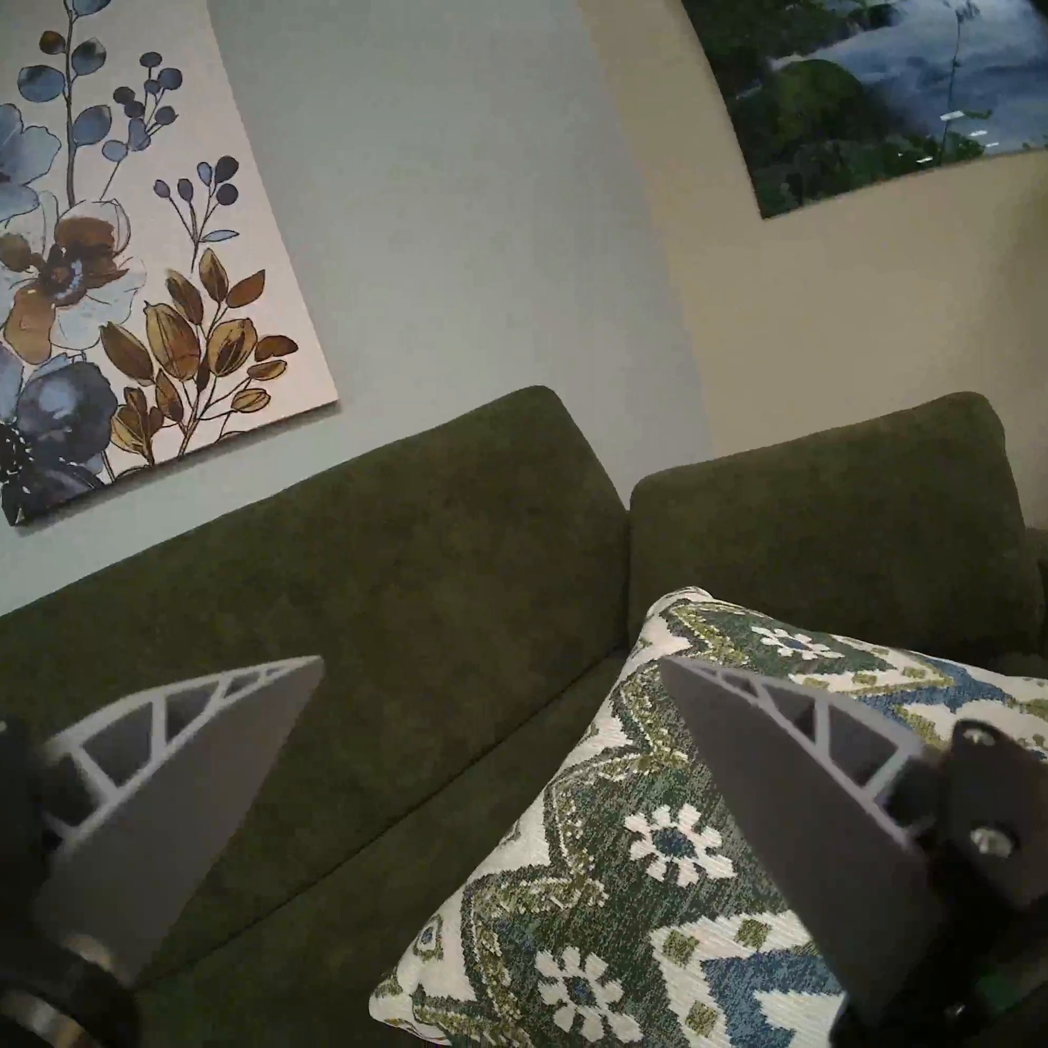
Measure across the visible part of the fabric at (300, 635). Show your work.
Physical size ≈ 43.6 cm
Opposite edges: (225, 515), (411, 810)
Apparent size = √((411 − 225)² + (810 − 515)²) = 349 px
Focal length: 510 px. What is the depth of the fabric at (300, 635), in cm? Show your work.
Distance = focal length × physical size ÷ apparent size = 510 × 43.6 ÷ 349 = 63.7 cm
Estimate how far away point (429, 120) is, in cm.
108.0
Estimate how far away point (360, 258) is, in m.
1.025
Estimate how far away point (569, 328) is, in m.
1.356
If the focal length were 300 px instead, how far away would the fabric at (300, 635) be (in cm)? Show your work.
Distance = focal length × physical size ÷ apparent size = 300 × 43.6 ÷ 349 = 37.5 cm
